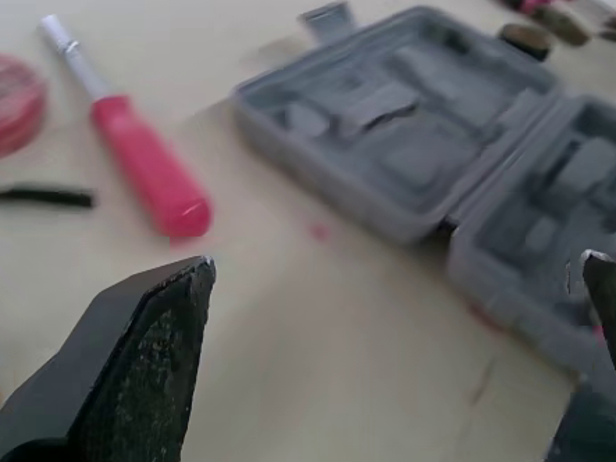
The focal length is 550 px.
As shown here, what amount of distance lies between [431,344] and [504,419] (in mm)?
36

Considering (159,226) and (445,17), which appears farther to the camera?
(445,17)

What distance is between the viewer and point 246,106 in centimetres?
25.2

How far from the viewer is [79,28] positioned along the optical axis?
0.298 m

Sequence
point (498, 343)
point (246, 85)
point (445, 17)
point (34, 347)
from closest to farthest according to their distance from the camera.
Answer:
point (34, 347), point (498, 343), point (246, 85), point (445, 17)

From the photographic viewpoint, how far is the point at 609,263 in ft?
0.305

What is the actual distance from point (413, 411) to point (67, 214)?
14.7cm

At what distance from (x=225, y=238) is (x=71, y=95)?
4.33 inches

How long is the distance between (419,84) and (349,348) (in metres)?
0.175

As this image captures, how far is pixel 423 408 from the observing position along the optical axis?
0.189 m

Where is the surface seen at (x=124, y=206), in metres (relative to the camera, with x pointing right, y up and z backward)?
(-0.072, 0.010, -0.223)

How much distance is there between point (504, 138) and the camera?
27.9 cm

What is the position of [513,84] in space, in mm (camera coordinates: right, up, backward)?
(132, 94, -339)

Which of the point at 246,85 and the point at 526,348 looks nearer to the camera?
the point at 526,348

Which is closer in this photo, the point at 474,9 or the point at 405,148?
the point at 405,148

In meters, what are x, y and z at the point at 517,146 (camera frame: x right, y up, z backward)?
(0.107, 0.043, -0.270)

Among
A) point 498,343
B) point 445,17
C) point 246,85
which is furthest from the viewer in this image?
point 445,17

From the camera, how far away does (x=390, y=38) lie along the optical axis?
33.9cm

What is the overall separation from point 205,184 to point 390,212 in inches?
3.14

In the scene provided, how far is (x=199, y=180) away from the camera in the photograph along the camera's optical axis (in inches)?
9.46

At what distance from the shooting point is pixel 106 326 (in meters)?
0.071

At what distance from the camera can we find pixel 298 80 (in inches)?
11.10

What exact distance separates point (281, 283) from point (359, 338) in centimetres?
3.6
